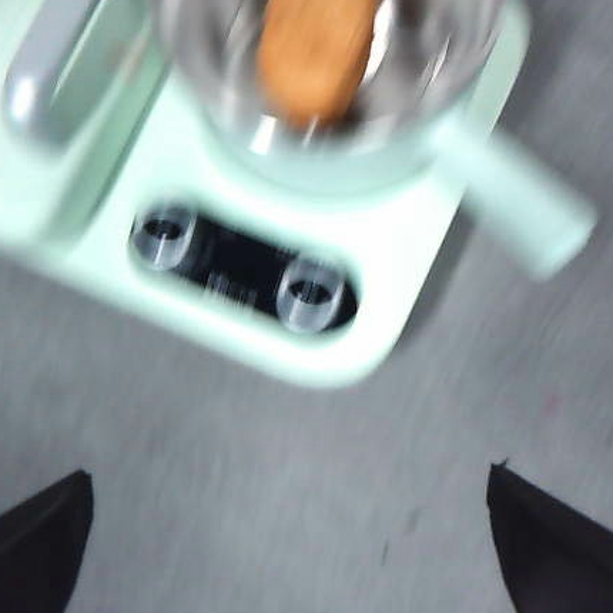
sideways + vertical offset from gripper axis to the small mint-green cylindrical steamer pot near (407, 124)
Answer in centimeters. 4.9 centimeters right and 5.7 centimeters up
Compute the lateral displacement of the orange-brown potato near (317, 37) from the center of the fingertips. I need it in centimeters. 1.2 centimeters right
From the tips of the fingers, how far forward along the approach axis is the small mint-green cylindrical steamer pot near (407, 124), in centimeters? around 18.0 centimeters
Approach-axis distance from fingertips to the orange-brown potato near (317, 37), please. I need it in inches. around 8.2 inches
